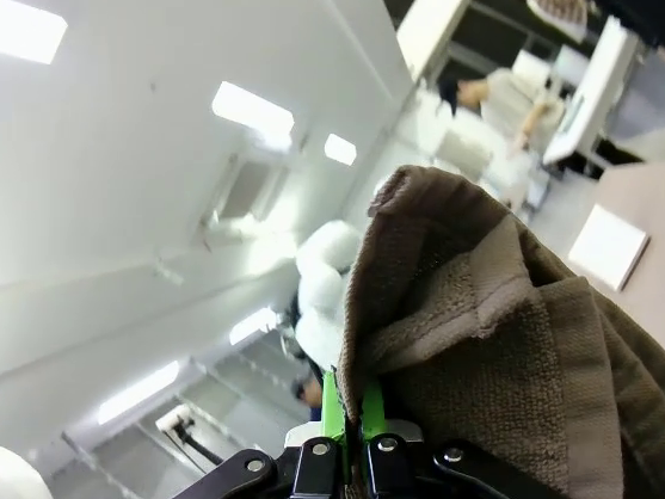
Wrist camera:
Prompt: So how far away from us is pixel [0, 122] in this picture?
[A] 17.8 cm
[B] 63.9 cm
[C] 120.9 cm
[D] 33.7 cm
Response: [C]

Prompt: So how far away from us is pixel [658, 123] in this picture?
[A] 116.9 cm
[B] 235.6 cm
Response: [B]

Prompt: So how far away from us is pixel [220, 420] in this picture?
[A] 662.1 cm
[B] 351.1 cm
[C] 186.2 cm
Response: [B]

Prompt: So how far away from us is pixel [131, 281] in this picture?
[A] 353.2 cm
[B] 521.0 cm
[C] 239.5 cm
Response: [C]

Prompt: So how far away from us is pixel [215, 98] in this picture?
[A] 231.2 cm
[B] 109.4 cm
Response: [A]

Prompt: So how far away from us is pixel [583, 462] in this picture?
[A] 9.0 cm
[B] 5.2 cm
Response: [A]

